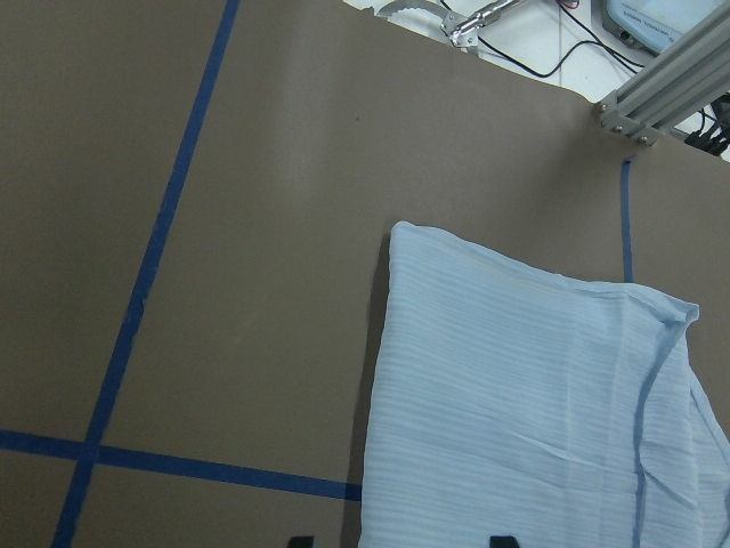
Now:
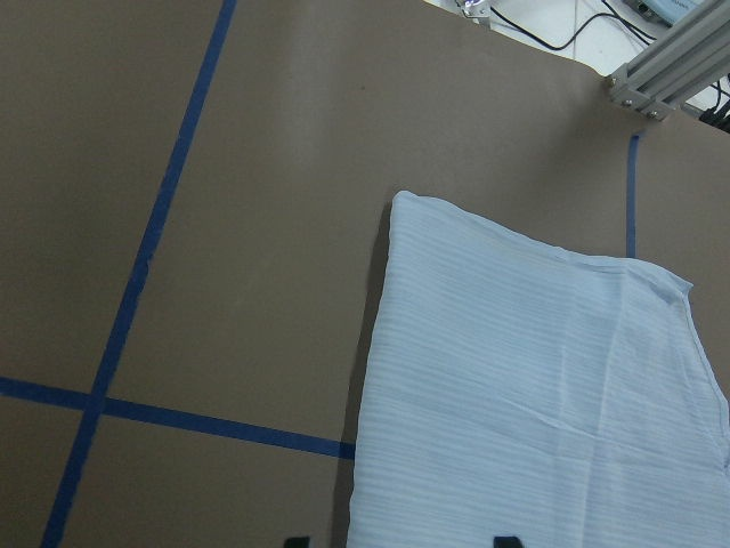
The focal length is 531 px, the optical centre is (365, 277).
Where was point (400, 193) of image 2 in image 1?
[399, 224]
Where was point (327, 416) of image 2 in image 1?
[332, 456]
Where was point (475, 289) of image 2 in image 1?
[477, 319]
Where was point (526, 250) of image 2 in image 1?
[526, 278]
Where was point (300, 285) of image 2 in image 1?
[300, 321]
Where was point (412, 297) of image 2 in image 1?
[414, 329]
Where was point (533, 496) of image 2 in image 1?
[545, 532]
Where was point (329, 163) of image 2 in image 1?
[326, 195]
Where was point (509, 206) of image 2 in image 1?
[507, 233]
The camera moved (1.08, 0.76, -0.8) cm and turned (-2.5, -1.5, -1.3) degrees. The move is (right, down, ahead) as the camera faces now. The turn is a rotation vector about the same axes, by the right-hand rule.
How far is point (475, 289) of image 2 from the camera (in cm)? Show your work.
In image 1: (477, 319)
Lens distortion: small
Corrected for the turn = (477, 319) rotated by (2.5, 1.5, 1.3) degrees = (491, 299)
Parallax in x = 491 − 475 = 16 px
Pixels from centre = 491 − 365 = 126 px
Depth = (focal length × move right − pixels from centre × move ahead) / parallax = (531 × 1.08 − 126 × (-0.8)) / 16 = (573.48 − (-100.8)) / 16 = 674.28 / 16 = 42.1 cm
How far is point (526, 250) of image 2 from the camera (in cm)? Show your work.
In image 1: (526, 278)
Lens distortion: small
Corrected for the turn = (526, 278) rotated by (2.5, 1.5, 1.3) degrees = (542, 259)
Parallax in x = 542 − 526 = 16 px
Pixels from centre = 542 − 365 = 177 px
Depth = (focal length × move right − pixels from centre × move ahead) / parallax = (531 × 1.08 − 177 × (-0.8)) / 16 = (573.48 − (-141.6)) / 16 = 715.08 / 16 = 44.7 cm
